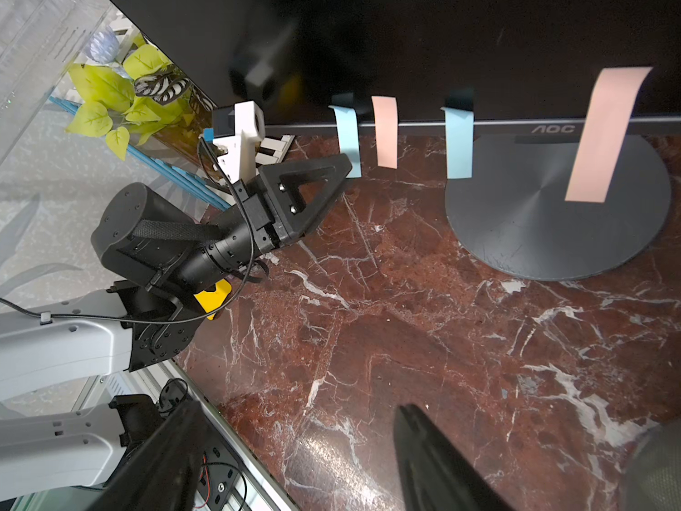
(1) alignment move for the sticky notes?
Solution: Approximately 3.1in to the right and 1.7in up.
(2) how far do the fingers have to go forward to get to the sticky notes
Solution: Estimated 8.9in.
